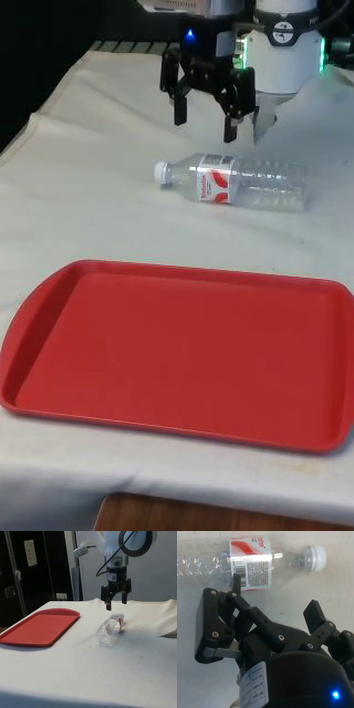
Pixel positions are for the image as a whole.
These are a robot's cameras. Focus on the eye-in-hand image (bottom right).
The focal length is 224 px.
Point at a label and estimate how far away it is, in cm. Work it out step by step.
Position in the image: (251, 564)
Edge pixels: (231, 564), (271, 561)
Apparent span = sqrt((271 - 231)^2 + (564 - 561)^2) = 40 px
True span: about 4.8 cm
Distance from the camera = focal length * true span / apparent span = 224 * 4.8 / 40 = 26.9 cm
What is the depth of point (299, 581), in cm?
35.2
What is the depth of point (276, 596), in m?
0.366
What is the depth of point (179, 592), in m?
0.350
